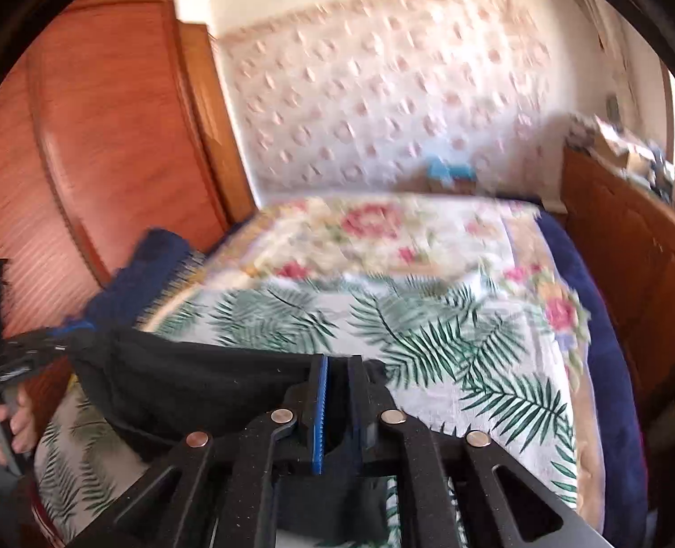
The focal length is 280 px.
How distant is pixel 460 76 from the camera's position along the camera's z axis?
134.6 cm

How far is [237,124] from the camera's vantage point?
1998 millimetres

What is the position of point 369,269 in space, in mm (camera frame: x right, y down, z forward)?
(98, -15, 865)

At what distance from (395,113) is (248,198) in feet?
4.54

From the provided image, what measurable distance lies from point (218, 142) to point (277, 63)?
0.98m

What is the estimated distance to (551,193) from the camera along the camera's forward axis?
153.8cm

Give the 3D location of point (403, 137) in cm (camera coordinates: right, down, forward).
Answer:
(44.9, -94.7, 173.9)

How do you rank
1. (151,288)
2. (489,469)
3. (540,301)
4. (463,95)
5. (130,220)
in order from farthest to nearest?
(463,95) > (130,220) > (540,301) > (151,288) > (489,469)

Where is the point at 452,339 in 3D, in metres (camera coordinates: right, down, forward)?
(0.119, 0.066, 0.268)

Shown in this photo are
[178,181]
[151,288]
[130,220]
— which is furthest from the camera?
[178,181]

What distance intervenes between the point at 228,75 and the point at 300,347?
2396 mm

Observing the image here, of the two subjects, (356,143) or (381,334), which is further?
(356,143)

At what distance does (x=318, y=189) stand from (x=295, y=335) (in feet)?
6.55

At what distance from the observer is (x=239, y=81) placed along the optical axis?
1.76 m

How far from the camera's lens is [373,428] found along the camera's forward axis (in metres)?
0.07

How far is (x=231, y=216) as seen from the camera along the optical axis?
138.3 centimetres

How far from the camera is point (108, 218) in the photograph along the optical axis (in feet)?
2.41

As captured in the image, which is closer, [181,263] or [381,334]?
[381,334]

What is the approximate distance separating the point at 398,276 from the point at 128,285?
2.195 ft

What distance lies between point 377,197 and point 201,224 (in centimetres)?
85.8

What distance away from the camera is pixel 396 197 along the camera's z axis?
1303 mm

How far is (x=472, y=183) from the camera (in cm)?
154.7

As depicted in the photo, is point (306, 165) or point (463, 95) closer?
point (463, 95)
